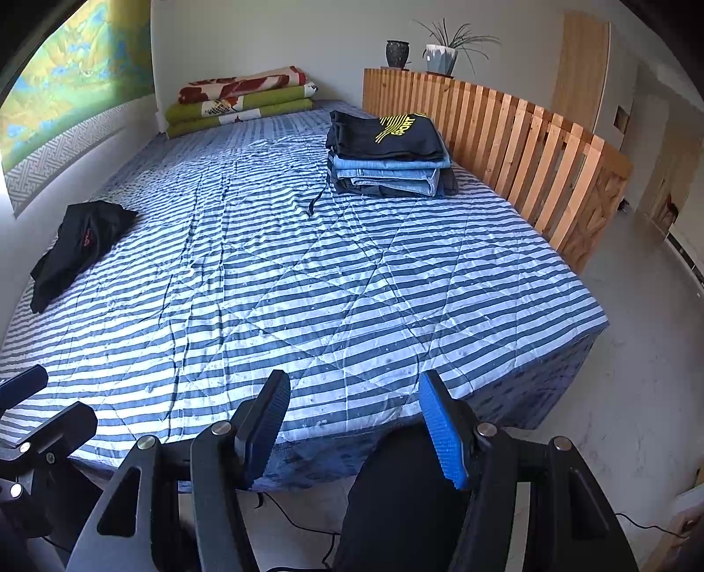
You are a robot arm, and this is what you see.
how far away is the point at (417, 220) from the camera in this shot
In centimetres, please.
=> 46.7 centimetres
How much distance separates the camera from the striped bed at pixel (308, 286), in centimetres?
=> 35.8 centimetres
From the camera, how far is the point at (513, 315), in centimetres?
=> 33.2 centimetres
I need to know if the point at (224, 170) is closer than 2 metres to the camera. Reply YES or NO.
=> YES
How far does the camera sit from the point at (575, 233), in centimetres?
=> 44.3 centimetres
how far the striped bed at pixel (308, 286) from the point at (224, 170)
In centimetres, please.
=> 52.3 centimetres
